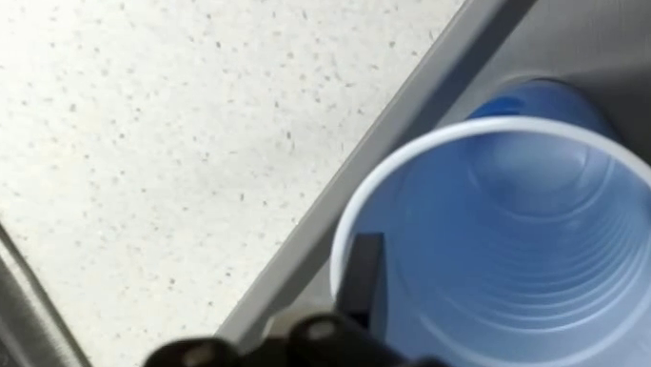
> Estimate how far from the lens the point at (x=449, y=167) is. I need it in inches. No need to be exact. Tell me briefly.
Depth: 10 inches.
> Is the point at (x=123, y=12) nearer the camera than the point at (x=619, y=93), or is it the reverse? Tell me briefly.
The point at (x=619, y=93).
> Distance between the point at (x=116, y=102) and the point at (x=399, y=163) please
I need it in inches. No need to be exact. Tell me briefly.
Estimated: 8 inches.
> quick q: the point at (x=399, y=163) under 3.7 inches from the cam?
no
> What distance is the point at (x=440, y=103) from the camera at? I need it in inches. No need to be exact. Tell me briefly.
Maybe 11 inches.
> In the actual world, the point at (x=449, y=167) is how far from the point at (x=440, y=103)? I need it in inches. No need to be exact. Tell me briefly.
Roughly 1 inch in a straight line.
